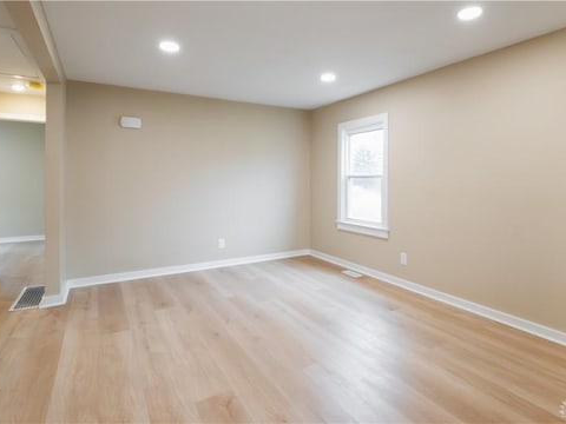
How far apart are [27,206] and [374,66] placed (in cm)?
718

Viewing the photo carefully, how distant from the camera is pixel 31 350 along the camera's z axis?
8.90ft

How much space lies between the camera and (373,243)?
14.8 feet

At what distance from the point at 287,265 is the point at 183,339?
2.49 m

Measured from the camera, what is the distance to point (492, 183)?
10.1 feet

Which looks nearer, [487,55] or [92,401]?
[92,401]

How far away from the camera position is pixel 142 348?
271 centimetres

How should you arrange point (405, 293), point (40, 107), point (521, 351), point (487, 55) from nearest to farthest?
point (521, 351), point (487, 55), point (405, 293), point (40, 107)

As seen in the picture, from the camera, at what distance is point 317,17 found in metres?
2.50

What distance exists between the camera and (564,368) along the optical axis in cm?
226

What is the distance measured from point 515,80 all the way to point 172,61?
3.07 meters

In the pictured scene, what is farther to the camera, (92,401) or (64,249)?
(64,249)

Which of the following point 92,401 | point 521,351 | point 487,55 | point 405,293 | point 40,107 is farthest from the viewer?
point 40,107

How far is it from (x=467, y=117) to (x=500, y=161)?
0.56m

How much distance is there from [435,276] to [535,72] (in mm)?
2055

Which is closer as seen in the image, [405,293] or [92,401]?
[92,401]

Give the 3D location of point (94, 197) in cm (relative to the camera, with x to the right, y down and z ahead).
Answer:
(-221, -17, 434)

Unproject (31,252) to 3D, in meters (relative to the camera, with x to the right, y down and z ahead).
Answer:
(-4.24, 0.69, 6.28)

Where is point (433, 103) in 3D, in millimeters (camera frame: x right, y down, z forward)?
(1565, -1132, 3606)

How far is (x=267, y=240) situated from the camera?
18.1 feet

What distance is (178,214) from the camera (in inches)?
190

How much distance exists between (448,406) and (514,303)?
1489mm

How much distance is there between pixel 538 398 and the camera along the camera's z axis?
6.40 feet
